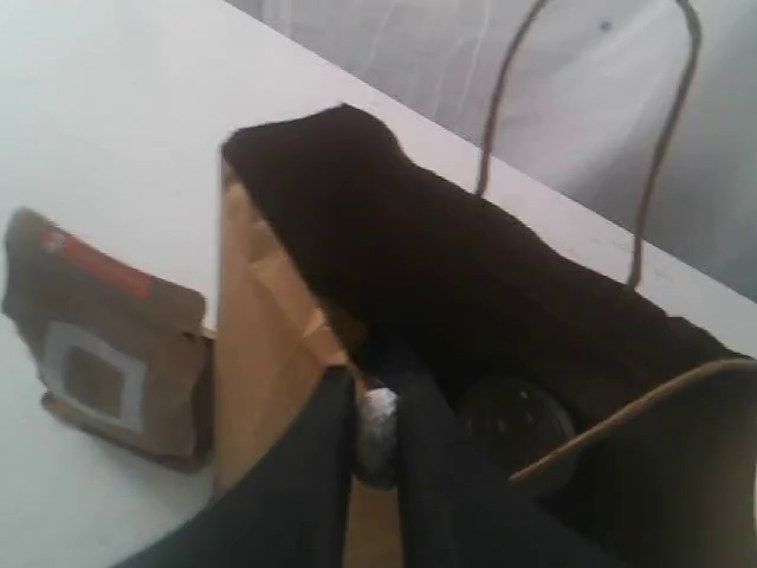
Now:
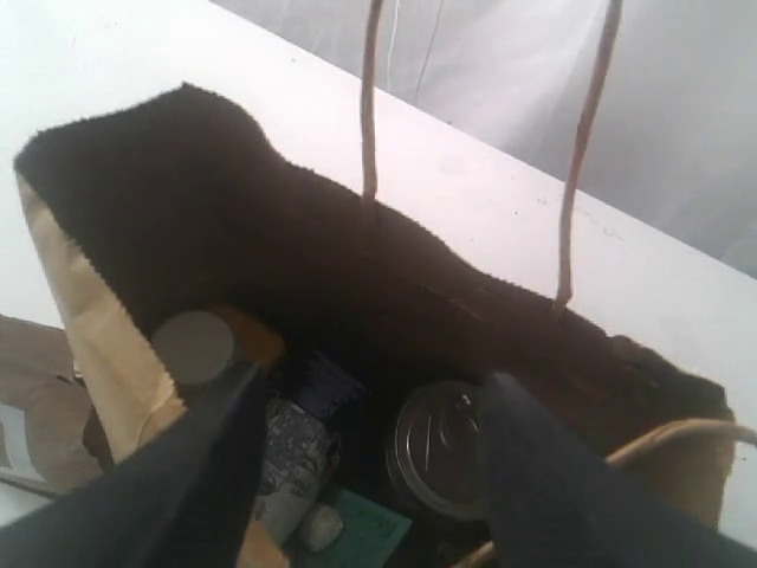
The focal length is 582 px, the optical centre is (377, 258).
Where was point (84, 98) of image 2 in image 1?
[190, 120]
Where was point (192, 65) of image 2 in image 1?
[284, 99]
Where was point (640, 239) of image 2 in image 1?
[692, 286]
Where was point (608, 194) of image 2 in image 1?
[662, 244]
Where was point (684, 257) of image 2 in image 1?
[734, 307]
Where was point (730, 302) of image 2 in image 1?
out of view
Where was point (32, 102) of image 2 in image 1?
[146, 120]
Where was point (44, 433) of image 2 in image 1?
[159, 385]
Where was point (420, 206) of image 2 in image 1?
hidden
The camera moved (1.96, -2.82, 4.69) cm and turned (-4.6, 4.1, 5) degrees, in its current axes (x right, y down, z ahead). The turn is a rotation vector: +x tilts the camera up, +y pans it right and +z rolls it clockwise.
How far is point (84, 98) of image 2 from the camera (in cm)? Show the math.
Match in image 1: (190, 120)
Lens distortion: small
Without the rotation = (190, 120) rotated by (4.6, -4.1, -5) degrees = (124, 85)
Parallax in x = 124 - 84 = 40 px
Pixels from centre = 124 - 377 = -253 px
Depth = (focal length * move right - pixels from centre * move ahead) / parallax = (582 * 1.96 - (-253) * 4.69) / 40 = (1140.72 - (-1186.57)) / 40 = 2327.29 / 40 = 58.2 cm
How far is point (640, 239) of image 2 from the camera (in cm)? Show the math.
Match in image 1: (692, 286)
Lens distortion: small
Without the rotation = (692, 286) rotated by (4.6, -4.1, -5) degrees = (640, 214)
Parallax in y = 214 - 239 = -25 px
Pixels from centre = 214 - 258 = -44 px
Depth = (focal length * move down - pixels from centre * move ahead) / parallax = (582 * (-2.82) - (-44) * 4.69) / (-25) = (-1641.24 - (-206.36)) / (-25) = -1434.88 / (-25) = 57.4 cm
